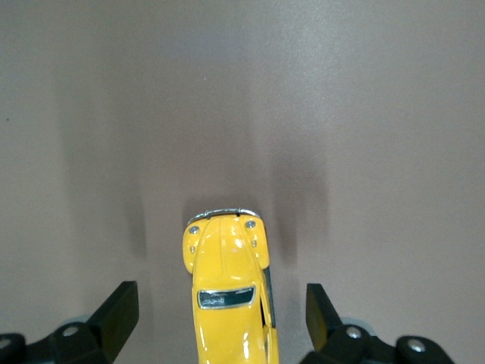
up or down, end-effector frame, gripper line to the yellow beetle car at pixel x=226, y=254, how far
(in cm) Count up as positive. 2.7
